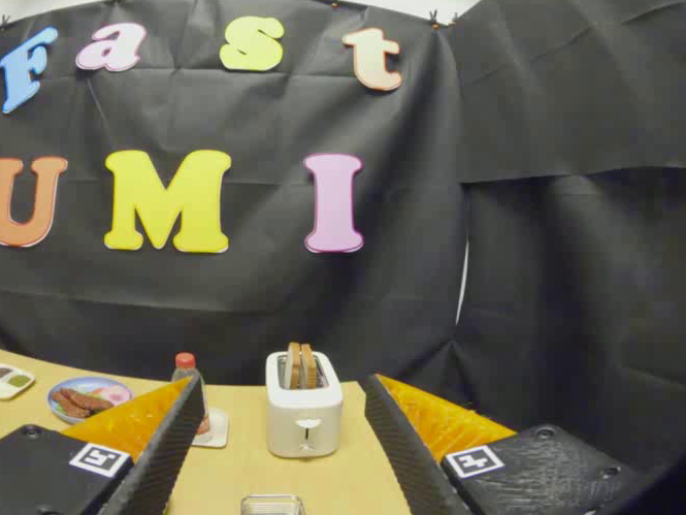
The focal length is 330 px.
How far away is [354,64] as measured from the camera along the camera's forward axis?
35.65 inches

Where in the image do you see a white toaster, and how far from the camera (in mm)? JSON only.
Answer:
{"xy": [303, 408], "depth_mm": 454}

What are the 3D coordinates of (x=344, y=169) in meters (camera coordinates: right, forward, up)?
(0.007, 0.919, 0.285)

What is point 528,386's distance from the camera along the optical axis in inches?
27.49

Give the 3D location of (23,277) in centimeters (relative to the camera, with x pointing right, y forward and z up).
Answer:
(-94.1, 64.3, -9.9)

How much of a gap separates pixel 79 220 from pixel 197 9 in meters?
0.913

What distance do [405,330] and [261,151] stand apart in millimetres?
737

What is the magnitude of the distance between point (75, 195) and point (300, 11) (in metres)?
1.020

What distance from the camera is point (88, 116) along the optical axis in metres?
0.681

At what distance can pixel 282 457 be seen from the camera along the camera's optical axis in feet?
1.557

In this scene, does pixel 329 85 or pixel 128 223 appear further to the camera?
pixel 329 85

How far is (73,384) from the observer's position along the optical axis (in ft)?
1.734

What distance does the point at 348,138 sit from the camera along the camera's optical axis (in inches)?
36.15

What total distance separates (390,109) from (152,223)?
2.616ft

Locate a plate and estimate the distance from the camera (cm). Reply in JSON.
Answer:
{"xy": [89, 398], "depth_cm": 48.8}

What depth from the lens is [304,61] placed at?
0.877 metres

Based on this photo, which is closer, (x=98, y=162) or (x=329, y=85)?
(x=98, y=162)

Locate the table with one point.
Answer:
(345, 495)

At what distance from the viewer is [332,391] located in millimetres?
482

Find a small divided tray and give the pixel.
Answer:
(1,381)

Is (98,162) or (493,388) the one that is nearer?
(98,162)

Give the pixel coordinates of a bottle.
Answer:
(186, 368)
